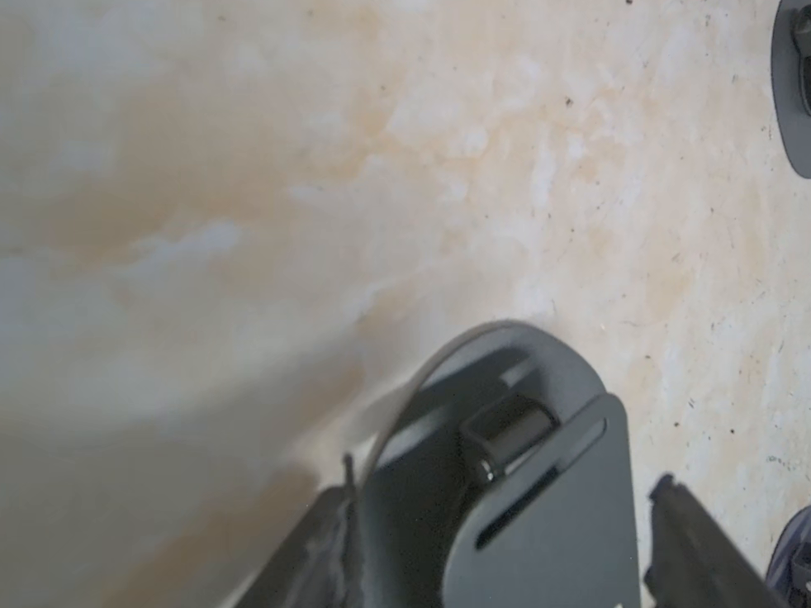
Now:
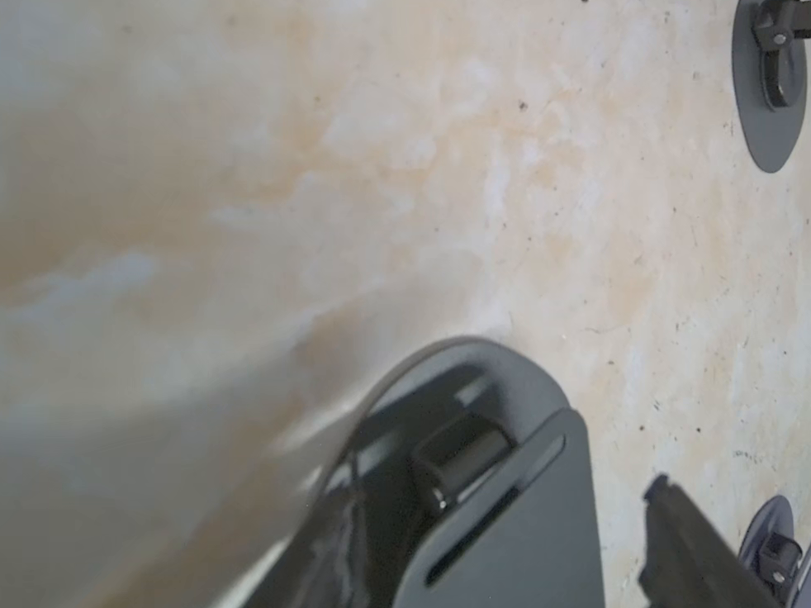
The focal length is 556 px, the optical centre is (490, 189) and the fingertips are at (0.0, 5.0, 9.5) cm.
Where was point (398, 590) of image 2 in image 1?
[451, 549]
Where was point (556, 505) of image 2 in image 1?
[596, 488]
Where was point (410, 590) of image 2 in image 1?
[461, 551]
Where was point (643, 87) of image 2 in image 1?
[683, 88]
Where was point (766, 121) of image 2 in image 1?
[805, 125]
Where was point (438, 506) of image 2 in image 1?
[486, 478]
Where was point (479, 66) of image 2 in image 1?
[529, 62]
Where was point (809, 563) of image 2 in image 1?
out of view
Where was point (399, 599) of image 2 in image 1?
[452, 558]
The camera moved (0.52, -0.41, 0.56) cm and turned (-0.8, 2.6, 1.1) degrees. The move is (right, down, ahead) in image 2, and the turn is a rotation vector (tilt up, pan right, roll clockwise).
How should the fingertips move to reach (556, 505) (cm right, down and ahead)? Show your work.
Same point in image 1: (596, 488)
Lens distortion: small
Without the rotation = (596, 488) rotated by (0.8, -2.6, -1.1) degrees = (575, 474)
Shift in y = 474 - 505 = -31 px
Pixels from centre = 474 - 189 = 285 px
Depth = (focal length * move down - pixels from centre * move ahead) / shift = (556 * (-0.41) - 285 * 0.56) / (-31) = (-227.96 - 159.6) / (-31) = -387.56 / (-31) = 12.5 cm
Right of the camera ~ 1.5 cm
Down from the camera ~ 6.6 cm
Offset = (right, down, depth) - fingertips = (1.5, 6.6, 12.5) - (0.0, 5.0, 9.5) = (1.5, 1.6, 3.0) cm
Between the fingers? no
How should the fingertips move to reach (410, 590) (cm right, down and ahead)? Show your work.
Same point in image 1: (461, 551)
Lens distortion: small
Without the rotation = (461, 551) rotated by (0.8, -2.6, -1.1) degrees = (443, 542)
Shift in y = 542 - 590 = -48 px
Pixels from centre = 542 - 189 = 353 px
Depth = (focal length * move down - pixels from centre * move ahead) / shift = (556 * (-0.41) - 353 * 0.56) / (-48) = (-227.96 - 197.68) / (-48) = -425.64 / (-48) = 8.9 cm
Right of the camera ~ -1.3 cm
Down from the camera ~ 6.0 cm
Offset = (right, down, depth) - fingertips = (-1.3, 6.0, 8.9) - (0.0, 5.0, 9.5) = (-1.3, 1.0, -0.6) cm
Between the fingers? yes
